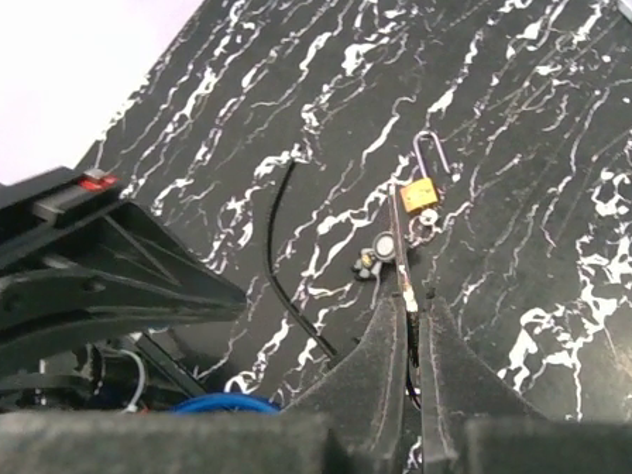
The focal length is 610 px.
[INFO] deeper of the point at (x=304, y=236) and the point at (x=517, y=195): The point at (x=304, y=236).
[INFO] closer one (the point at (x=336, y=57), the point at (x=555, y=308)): The point at (x=555, y=308).
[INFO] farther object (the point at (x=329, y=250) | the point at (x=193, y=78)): The point at (x=193, y=78).
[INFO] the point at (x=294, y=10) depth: 71.8 cm.
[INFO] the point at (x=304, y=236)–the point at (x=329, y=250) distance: 3.3 cm.
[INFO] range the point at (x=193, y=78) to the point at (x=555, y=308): 50.3 cm.
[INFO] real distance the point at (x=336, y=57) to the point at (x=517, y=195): 26.6 cm.
